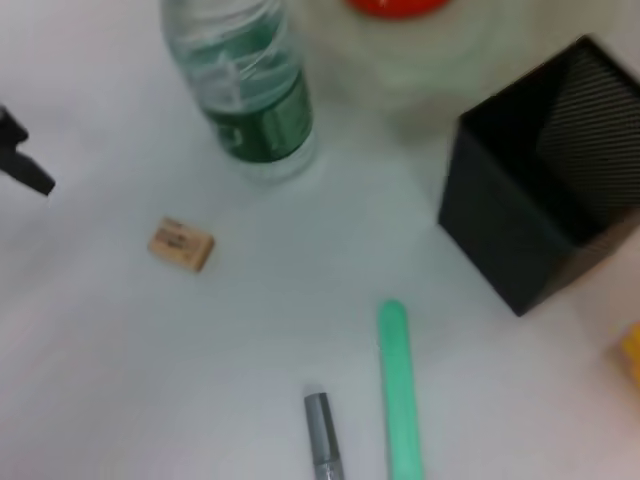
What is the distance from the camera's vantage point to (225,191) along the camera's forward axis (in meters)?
0.38

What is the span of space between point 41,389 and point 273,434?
13.2 centimetres

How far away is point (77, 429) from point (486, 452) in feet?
0.70

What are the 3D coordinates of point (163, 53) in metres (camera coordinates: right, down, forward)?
(-0.113, -0.131, 0.424)

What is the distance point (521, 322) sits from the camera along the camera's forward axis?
12.91 inches

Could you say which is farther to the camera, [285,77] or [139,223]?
[139,223]

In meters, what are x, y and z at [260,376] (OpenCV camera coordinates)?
(-0.036, 0.073, 0.328)

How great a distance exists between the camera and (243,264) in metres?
0.35

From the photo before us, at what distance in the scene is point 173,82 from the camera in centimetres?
41.3

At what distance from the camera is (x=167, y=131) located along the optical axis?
15.64 inches

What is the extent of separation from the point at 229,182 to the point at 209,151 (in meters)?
0.03

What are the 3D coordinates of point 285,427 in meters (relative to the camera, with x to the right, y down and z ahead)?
(-0.021, 0.097, 0.317)

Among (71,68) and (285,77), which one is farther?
(71,68)

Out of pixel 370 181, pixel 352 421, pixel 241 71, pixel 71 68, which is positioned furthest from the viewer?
pixel 71 68

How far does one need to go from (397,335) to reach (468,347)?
0.04 m

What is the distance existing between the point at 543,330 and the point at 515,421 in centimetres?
5.1

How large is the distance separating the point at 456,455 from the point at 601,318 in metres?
0.11

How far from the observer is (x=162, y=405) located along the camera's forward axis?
1.071ft

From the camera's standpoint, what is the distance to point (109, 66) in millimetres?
424

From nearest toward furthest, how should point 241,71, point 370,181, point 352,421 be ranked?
point 241,71
point 352,421
point 370,181

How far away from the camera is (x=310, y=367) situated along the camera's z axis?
328 millimetres

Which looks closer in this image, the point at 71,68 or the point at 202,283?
the point at 202,283

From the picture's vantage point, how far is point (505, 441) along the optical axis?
1.004 ft
